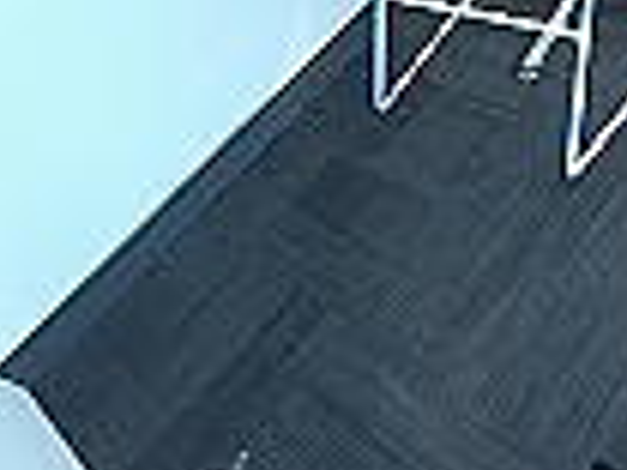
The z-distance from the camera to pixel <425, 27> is 5.0 feet.
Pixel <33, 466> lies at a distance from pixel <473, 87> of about 4.1 feet.
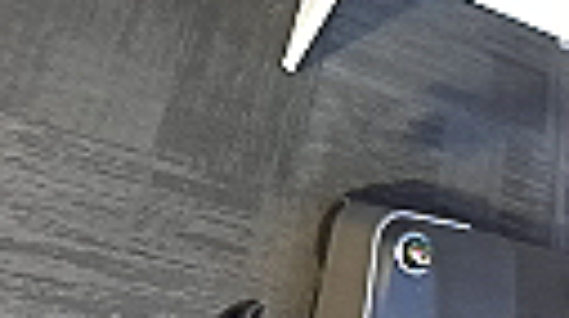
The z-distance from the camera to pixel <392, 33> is 3.0 feet.
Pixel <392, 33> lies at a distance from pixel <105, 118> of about 2.1 feet.
